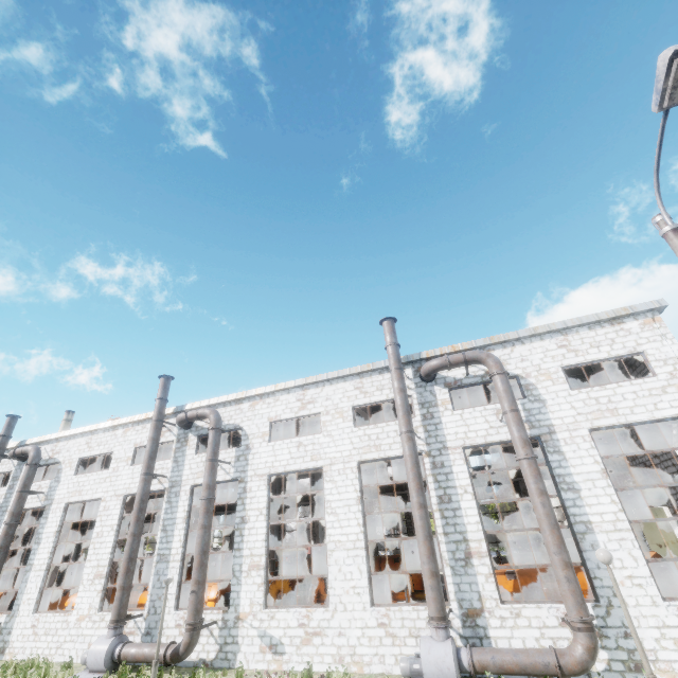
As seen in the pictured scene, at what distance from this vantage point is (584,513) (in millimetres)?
11516

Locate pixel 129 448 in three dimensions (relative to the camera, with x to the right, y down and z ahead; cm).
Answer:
(-1234, 647, 2000)

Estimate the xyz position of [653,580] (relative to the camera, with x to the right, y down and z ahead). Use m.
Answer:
(9.51, 7.30, 10.27)

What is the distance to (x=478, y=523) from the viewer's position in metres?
12.4

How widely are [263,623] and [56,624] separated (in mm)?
11553

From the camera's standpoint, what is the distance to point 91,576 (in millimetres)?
17062

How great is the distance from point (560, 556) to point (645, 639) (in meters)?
3.01

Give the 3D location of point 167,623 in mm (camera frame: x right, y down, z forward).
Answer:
(-7428, 12350, 14719)

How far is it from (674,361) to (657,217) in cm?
939

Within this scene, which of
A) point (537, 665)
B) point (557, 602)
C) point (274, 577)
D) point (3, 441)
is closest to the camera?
point (537, 665)

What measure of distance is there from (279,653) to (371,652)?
143 inches

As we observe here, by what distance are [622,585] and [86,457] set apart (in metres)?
26.6

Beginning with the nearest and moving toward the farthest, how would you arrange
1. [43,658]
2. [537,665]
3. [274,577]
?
[537,665] < [274,577] < [43,658]

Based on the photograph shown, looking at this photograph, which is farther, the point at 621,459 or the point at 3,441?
the point at 3,441

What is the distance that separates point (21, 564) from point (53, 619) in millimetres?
28255

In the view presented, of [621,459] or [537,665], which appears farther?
[621,459]

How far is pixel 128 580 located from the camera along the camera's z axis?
49.6 ft

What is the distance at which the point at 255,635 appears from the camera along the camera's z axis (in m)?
13.3

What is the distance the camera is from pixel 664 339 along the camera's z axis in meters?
13.0

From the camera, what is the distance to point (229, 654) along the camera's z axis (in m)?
13.4

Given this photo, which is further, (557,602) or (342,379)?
(342,379)

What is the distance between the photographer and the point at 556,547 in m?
10.4

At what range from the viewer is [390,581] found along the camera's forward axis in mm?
15820
